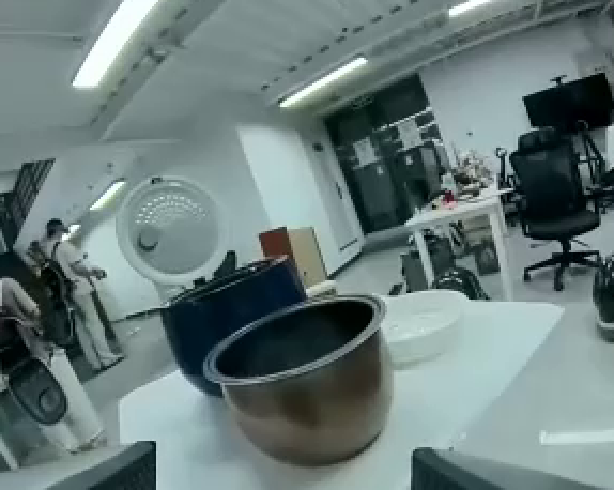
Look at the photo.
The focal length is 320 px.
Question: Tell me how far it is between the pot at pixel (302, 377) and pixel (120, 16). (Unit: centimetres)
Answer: 215.0 centimetres

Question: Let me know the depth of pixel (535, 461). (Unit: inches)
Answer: 33.8 inches

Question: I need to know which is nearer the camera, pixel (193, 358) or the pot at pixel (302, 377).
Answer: the pot at pixel (302, 377)

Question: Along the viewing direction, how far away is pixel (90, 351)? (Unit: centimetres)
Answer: 291.2 centimetres

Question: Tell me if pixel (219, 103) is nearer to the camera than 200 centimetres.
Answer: nope

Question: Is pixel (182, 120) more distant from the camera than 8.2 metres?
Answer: nope

